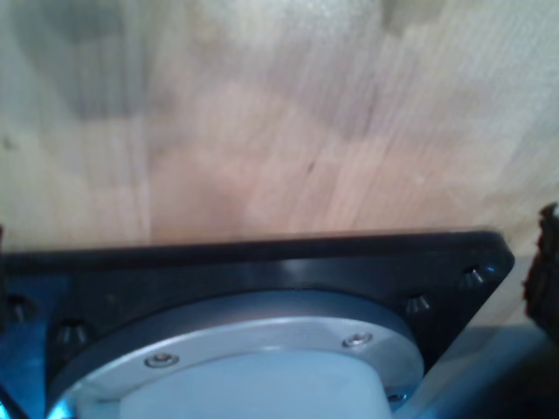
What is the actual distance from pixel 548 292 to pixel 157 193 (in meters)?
0.09

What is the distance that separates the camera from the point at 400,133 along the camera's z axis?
115 mm

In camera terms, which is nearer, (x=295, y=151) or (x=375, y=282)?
(x=295, y=151)

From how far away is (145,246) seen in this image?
4.98 inches

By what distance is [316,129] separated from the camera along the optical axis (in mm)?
110

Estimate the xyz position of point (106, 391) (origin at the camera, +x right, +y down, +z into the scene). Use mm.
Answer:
(-46, 47, 143)

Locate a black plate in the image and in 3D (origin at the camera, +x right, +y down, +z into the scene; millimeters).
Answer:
[262,263], at (-4, 13, 132)

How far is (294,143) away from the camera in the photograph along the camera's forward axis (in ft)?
0.36

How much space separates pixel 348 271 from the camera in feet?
0.46

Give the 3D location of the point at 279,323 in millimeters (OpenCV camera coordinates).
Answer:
(0, 28, 135)

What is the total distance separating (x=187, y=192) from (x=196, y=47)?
3.5cm

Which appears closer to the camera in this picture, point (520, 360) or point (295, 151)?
point (295, 151)

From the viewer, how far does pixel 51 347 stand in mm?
140

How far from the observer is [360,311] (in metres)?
0.14

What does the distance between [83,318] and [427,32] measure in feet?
0.34

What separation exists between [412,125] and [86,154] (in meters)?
0.07

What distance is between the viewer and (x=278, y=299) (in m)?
0.13

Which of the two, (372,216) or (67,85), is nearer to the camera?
(67,85)
